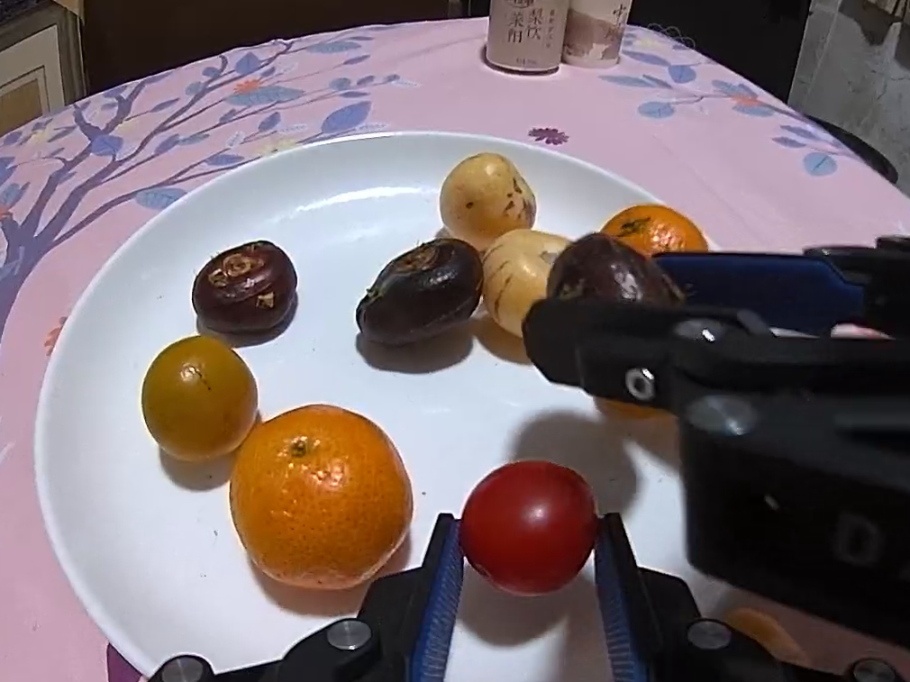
What gripper opening do I need for the red tomato at (527,523)? Answer in a sentence.
Answer: From the image, the width of the red tomato at (527,523) is estimated at 0.028 m.
Compute the norm of the vector from the white oval plate at (141,531) to the red tomato at (527,523). Answer in a sentence.
Answer: The distance of the white oval plate at (141,531) from the red tomato at (527,523) is about 0.118 m.
